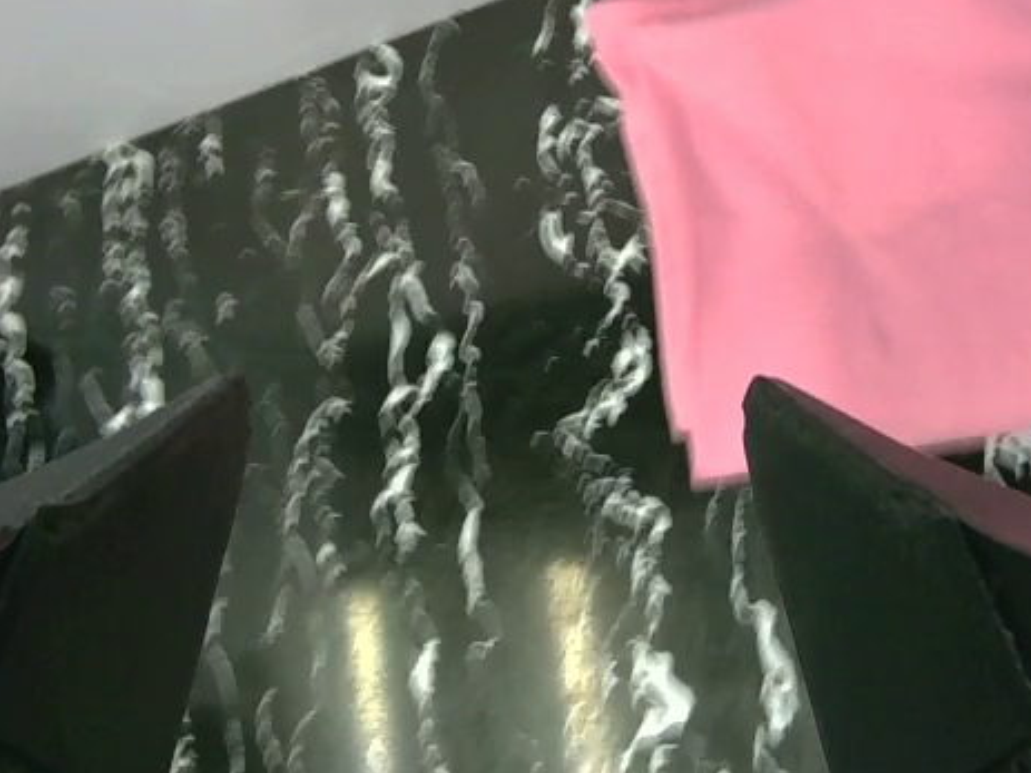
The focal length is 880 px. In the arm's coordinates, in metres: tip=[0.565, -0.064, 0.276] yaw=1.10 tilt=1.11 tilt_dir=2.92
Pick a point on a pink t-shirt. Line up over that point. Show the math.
Pink t-shirt: at (918, 152)
Where the gripper would land: (776, 426)
Offset right in the picture ≈ 0.067 m
Offset up in the picture ≈ 0.107 m
Picture right, in the arm's axes = (cos(yaw), sin(yaw)) = (cos(1.10), sin(1.10)) = (0.454, 0.891)
Picture up, in the arm's axes = (-sin(yaw), cos(yaw)) = (-0.891, 0.454)
Move = offset right × picture right + offset up × picture up = 0.067 × (0.454, 0.891) + 0.107 × (-0.891, 0.454) = (-0.065, 0.108) m
New position = tip + move = (0.565, -0.064) + (-0.065, 0.108) = (0.500, 0.044) m
Length of the move = √((-0.065)² + 0.108²) = 0.126 m
Already lined up (within 0.02 m)? 0.126 ≥ 0.02, so no
